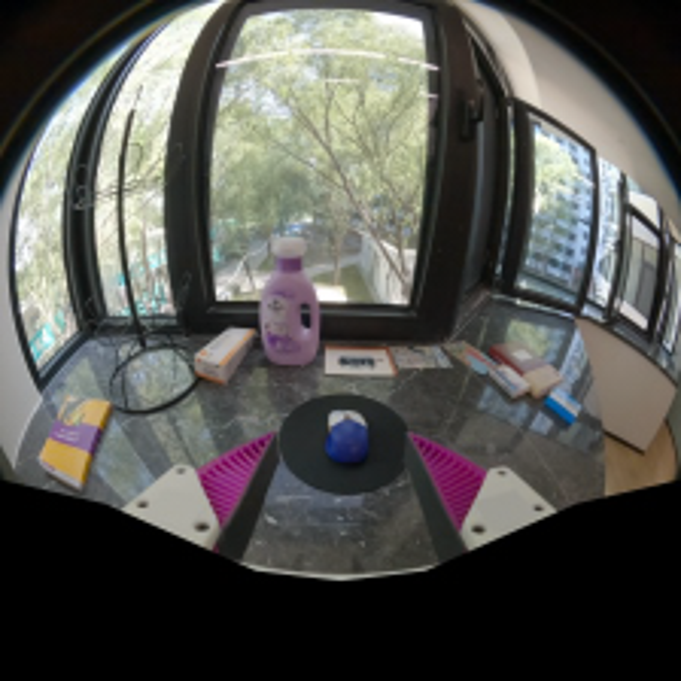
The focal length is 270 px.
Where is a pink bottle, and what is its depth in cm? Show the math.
Position in the image: (284, 335)
Opposite edges: (262, 300), (314, 300)
Apparent size = 314 - 262 = 52 px
Real size ~ 10.4 cm
Distance = focal length * real size / apparent size = 270 * 10.4 / 52 = 54.0 cm
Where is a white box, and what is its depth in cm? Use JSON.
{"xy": [220, 357], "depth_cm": 50.2}
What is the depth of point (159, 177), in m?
0.466
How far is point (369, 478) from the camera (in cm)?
34.8
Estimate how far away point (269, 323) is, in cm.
53.6
